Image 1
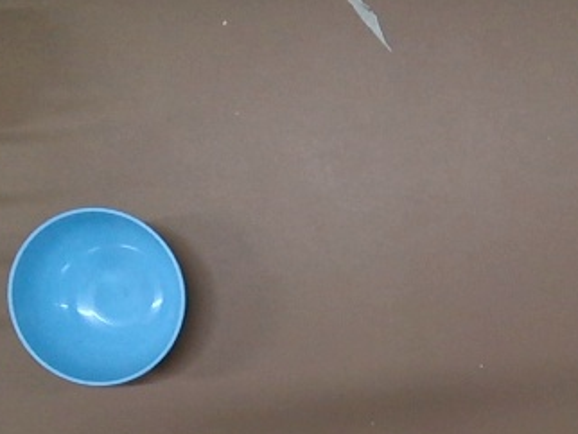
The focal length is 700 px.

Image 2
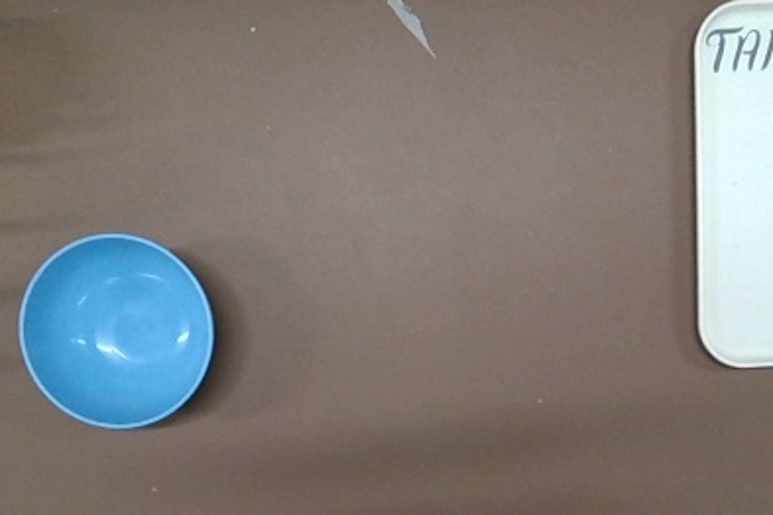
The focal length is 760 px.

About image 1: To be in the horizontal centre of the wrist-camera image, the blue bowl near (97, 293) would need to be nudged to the right.
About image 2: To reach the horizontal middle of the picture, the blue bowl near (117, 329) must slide right.
